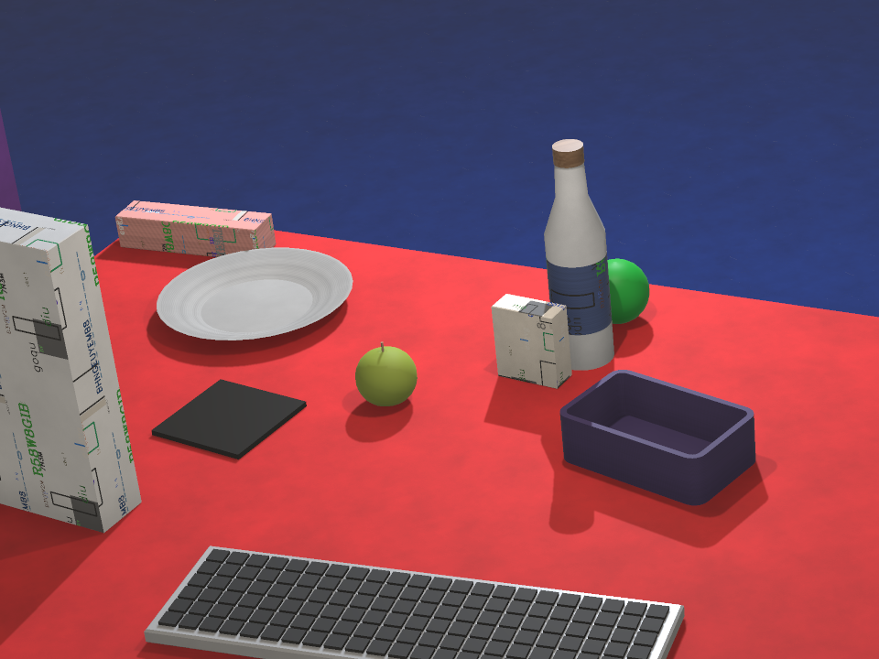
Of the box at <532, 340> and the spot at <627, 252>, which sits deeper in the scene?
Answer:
the spot at <627, 252>
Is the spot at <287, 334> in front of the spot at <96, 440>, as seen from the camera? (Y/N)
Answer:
N
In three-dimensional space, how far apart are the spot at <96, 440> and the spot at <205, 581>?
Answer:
around 0.6 feet
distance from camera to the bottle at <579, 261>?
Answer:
around 7.1 feet
